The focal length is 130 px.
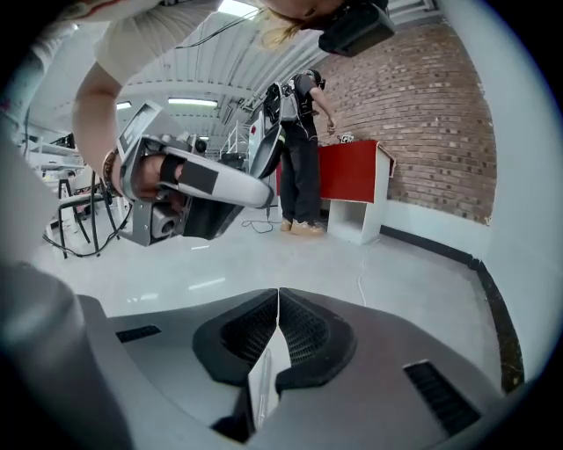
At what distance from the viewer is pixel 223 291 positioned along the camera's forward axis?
0.454 m

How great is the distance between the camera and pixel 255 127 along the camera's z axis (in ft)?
6.432

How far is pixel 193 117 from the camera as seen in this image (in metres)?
3.212

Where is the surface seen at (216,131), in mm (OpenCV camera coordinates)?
(-2558, -3614, 4453)

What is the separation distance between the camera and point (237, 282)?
1.684 feet

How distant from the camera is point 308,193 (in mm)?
992

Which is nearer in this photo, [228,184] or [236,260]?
[228,184]

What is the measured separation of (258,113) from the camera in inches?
118.24

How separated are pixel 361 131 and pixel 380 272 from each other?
1.441 m

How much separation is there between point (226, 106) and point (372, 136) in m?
4.016

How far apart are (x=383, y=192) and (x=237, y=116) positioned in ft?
13.925

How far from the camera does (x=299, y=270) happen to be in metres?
0.619

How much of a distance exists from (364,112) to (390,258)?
149.9 centimetres

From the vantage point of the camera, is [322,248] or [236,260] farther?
[322,248]

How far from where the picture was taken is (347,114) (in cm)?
123.0

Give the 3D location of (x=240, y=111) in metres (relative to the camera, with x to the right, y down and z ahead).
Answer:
(-1.096, -3.041, 2.968)

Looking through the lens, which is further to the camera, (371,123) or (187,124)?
(187,124)

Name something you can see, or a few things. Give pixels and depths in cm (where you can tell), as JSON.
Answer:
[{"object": "red-and-white cabinet", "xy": [357, 190], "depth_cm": 80.9}, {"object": "brick wall", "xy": [423, 122]}, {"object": "thin cable", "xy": [359, 286]}]
